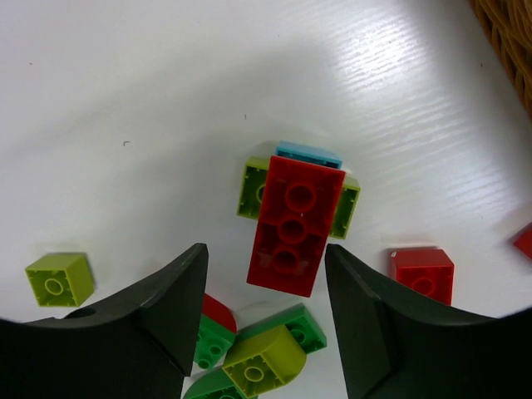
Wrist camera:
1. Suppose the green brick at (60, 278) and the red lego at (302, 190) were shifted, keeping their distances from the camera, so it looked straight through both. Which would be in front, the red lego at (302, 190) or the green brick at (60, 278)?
the red lego
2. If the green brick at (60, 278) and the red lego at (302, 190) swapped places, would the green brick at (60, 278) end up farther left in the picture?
no
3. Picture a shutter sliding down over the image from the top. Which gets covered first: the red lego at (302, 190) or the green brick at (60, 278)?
the red lego
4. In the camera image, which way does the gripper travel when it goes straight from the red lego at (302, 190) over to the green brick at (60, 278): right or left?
left
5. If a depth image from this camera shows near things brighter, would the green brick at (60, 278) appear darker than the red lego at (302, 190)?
yes
